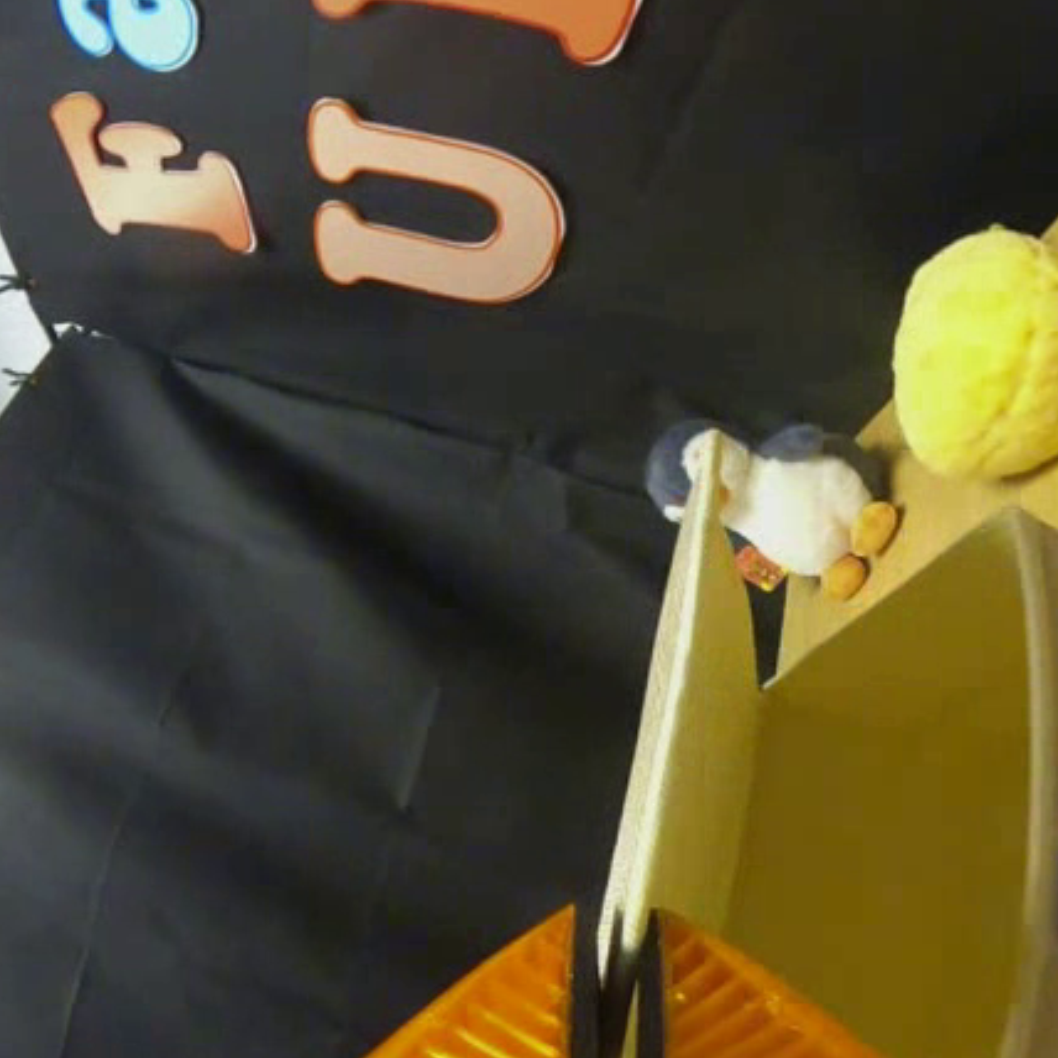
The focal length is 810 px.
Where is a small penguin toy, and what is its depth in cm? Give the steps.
Position in the image: (812, 527)
Edge pixels: (645, 487), (897, 523)
Apparent span = √((897 - 645)² + (523 - 487)²) = 255 px
Real span ≈ 21.8 cm
Distance from the camera = focal length · real span / apparent span = 810 · 21.8 / 255 = 69.2 cm
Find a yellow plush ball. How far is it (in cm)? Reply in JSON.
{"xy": [997, 334], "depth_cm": 40.3}
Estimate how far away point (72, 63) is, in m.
0.568
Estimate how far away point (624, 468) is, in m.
1.162
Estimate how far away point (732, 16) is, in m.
0.483
